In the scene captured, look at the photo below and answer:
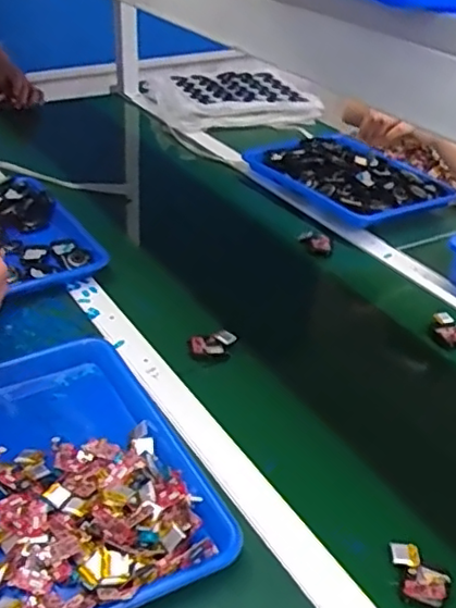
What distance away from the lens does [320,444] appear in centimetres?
73.7

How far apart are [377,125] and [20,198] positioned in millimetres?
543

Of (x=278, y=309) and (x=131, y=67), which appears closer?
(x=278, y=309)

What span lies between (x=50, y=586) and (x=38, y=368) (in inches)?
10.51

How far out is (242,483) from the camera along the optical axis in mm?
617

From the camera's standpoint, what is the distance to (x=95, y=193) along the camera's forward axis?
1.23m

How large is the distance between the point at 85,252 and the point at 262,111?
643 mm

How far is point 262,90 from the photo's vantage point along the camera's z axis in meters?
1.44

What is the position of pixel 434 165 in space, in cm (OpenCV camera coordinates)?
(35.4, -23.6, 115.5)

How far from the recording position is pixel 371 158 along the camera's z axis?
3.639 feet

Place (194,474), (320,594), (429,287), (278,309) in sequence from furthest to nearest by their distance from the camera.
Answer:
(278,309) → (429,287) → (194,474) → (320,594)

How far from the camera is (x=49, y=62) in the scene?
208.0 centimetres

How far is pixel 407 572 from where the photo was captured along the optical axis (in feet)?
1.73

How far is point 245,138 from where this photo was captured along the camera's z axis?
4.571ft

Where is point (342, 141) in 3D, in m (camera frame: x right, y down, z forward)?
(0.202, -0.286, 1.194)

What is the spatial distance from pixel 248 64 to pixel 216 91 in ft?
2.88

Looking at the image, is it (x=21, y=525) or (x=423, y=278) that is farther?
(x=423, y=278)

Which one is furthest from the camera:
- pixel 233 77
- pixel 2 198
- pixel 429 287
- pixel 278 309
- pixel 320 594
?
pixel 233 77

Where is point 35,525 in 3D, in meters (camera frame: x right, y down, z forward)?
(-0.158, 0.182, 0.527)

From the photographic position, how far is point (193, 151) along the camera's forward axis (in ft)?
4.53

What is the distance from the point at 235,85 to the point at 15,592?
1.19 m

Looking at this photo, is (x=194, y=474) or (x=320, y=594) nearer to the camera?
(x=320, y=594)

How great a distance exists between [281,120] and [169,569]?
1.07m
